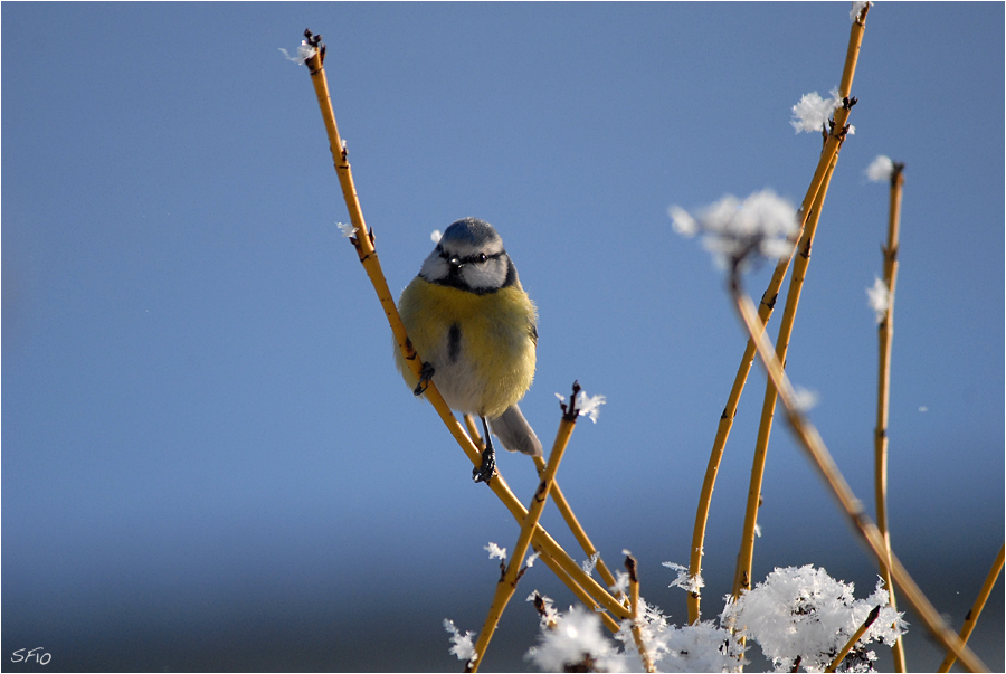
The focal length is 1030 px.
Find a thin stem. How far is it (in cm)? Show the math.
Location: (768, 309)
Edge pixels: (692, 622), (866, 9)
Apparent span = √((866 − 692)² + (622 − 9)²) = 637 px
Physical span ≈ 25.9 cm
Depth = focal length × physical span / apparent span = 1030 × 25.9 / 637 = 41.9 cm
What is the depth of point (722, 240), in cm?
27.2
